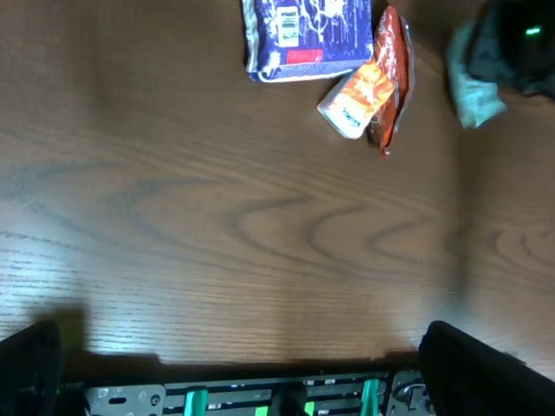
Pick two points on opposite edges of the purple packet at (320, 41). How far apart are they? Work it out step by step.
Physical size ~ 12.5 cm
Endpoints: (248, 41), (372, 41)
Size in pixels = 372 - 248 = 124 px
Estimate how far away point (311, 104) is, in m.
0.422
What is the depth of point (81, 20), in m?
0.318
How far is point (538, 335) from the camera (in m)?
0.671
